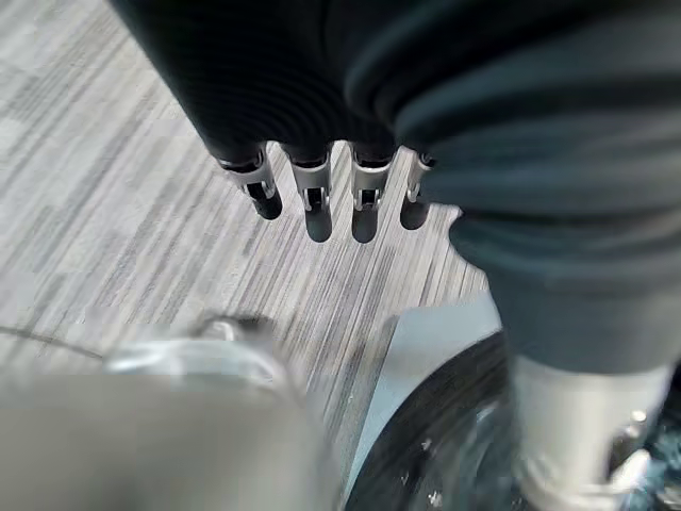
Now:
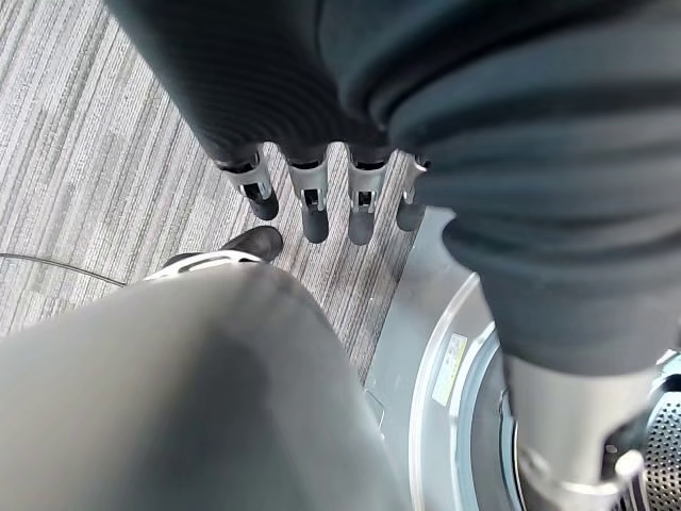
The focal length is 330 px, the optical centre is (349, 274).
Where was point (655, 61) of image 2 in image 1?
on the gripper
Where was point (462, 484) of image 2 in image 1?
out of view
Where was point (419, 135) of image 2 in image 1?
on the gripper
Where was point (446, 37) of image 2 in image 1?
on the gripper
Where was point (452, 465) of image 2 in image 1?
out of view
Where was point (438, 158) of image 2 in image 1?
on the gripper
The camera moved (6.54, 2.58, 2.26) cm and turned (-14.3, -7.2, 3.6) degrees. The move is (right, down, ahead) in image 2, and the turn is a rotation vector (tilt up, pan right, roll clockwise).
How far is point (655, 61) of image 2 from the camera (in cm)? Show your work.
Match in image 1: it moves with the camera, so can't triangulate
Depth: about 4.1 cm
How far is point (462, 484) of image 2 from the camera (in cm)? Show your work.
Match in image 1: out of view, so can't triangulate
Depth: about 33.6 cm
